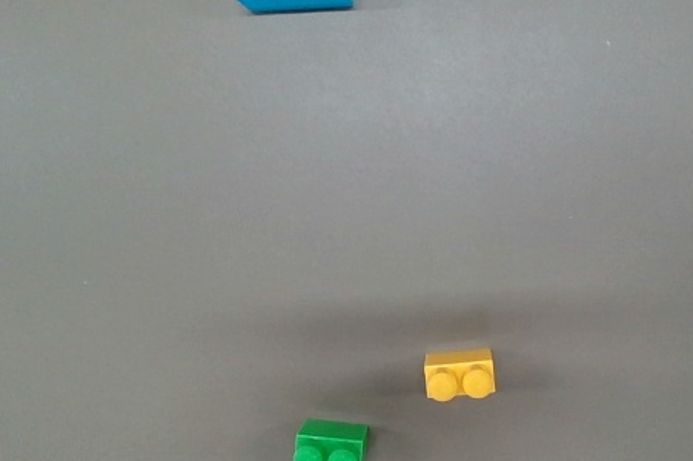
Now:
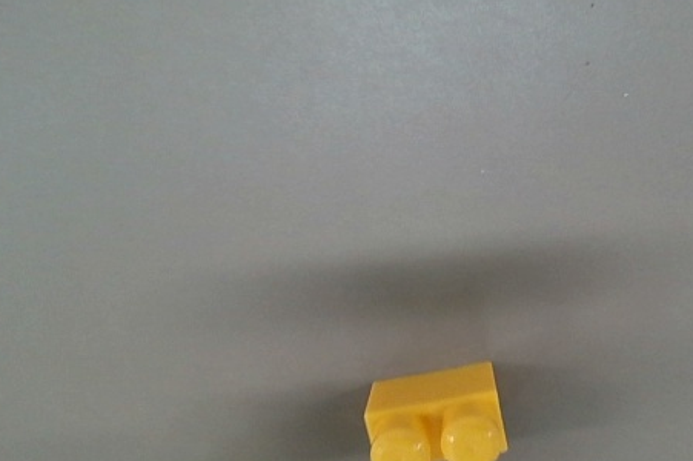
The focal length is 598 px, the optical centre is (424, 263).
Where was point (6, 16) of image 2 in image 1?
[269, 135]
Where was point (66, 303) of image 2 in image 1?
[271, 278]
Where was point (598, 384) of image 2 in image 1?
[543, 346]
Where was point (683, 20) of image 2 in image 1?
[595, 168]
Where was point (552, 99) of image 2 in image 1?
[530, 199]
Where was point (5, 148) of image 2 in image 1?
[255, 197]
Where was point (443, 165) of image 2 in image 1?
[473, 226]
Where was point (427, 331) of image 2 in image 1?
[457, 309]
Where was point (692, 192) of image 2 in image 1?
[596, 250]
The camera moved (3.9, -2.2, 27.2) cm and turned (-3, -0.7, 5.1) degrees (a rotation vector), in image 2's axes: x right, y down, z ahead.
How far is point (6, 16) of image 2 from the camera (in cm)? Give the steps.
Match in image 1: (269, 135)
Lens distortion: small
With the camera's turn undone = (269, 135) rotated by (3, 0.7, -5.1) degrees = (263, 117)
Shift in x = 263 - 6 = 257 px
Pixels from centre = 263 - 424 = -161 px
Depth = (focal length · move right - pixels from centre · move ahead) / shift = (598 · 3.9 - (-161) · 27.2) / 257 = (2332.2 - (-4379.2)) / 257 = 6711.4 / 257 = 26.1 cm
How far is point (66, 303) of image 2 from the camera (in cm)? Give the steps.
Match in image 1: (271, 278)
Lens distortion: small
With the camera's turn undone = (271, 278) rotated by (3, 0.7, -5.1) degrees = (279, 260)
Shift in x = 279 - 66 = 213 px
Pixels from centre = 279 - 424 = -145 px
Depth = (focal length · move right - pixels from centre · move ahead) / shift = (598 · 3.9 - (-145) · 27.2) / 213 = (2332.2 - (-3944)) / 213 = 6276.2 / 213 = 29.5 cm
